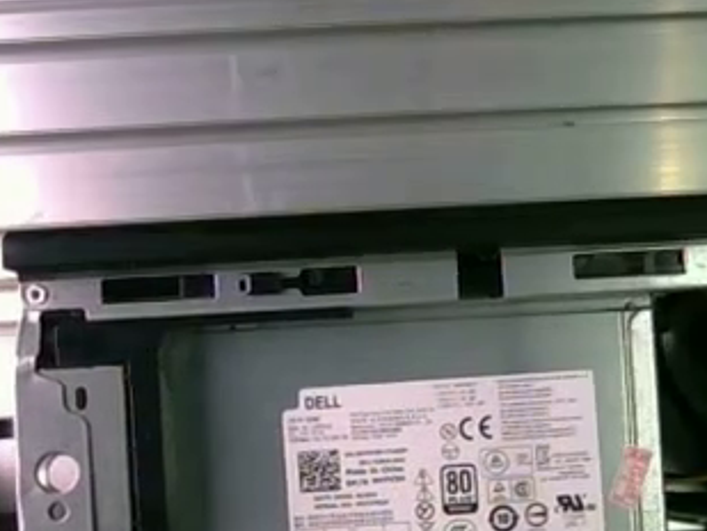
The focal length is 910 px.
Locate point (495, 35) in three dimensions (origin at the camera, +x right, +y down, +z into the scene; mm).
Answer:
(60, -97, 397)

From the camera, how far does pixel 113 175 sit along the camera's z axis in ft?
1.270

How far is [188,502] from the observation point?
0.712 ft

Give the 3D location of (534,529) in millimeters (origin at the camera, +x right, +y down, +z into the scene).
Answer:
(44, 65, 217)

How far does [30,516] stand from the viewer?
20.4cm

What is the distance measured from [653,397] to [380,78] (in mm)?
214

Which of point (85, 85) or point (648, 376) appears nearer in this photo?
point (648, 376)

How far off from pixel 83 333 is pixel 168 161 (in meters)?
0.186

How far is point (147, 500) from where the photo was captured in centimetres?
20.7

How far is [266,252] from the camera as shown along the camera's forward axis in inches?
8.47

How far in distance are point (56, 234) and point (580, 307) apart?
0.127 metres

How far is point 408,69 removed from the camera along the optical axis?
395 millimetres

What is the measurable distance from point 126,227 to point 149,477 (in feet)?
0.193

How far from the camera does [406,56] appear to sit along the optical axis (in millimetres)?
396

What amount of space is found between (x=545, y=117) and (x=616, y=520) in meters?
0.216

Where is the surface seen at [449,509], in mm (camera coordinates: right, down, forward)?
(24, 60, 218)

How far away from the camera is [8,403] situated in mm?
374

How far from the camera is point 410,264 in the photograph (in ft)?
0.707

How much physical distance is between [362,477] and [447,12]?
24.3 centimetres

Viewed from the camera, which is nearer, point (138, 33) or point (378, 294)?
point (378, 294)

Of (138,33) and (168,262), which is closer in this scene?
(168,262)
